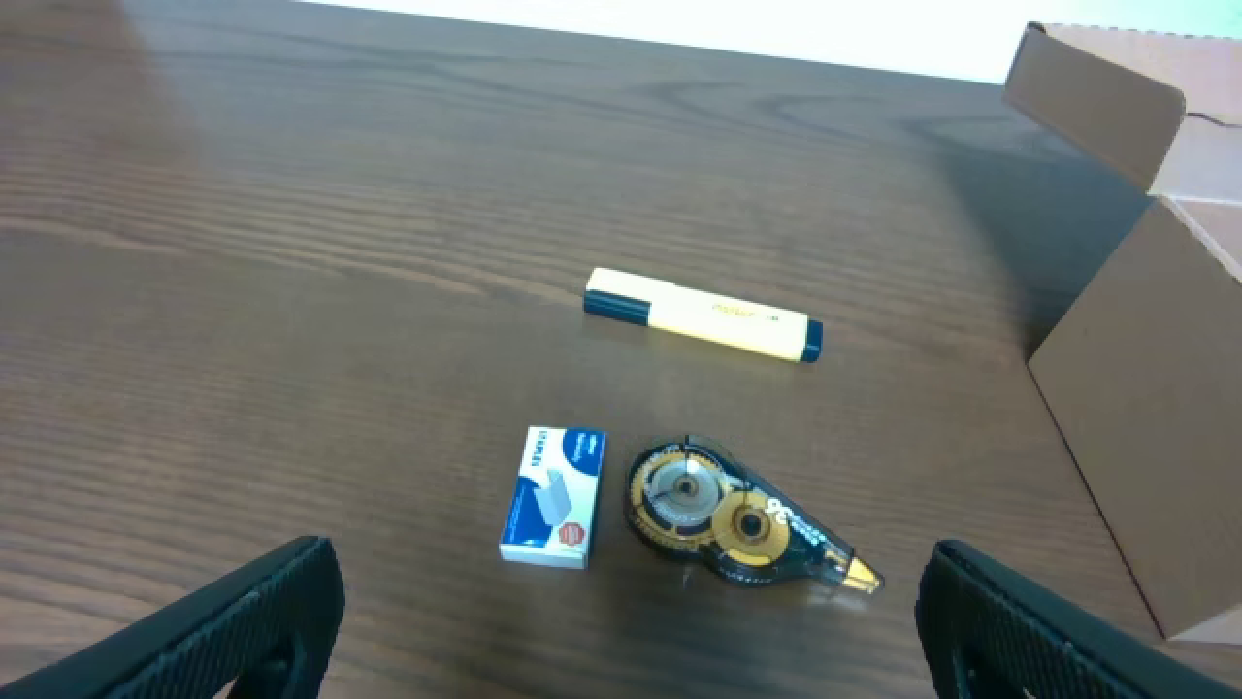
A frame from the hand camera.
In real life, the highlighter located at (761, 329) is about 11.7 cm long.
The width across the highlighter located at (761, 329) works out to 2.4 cm.
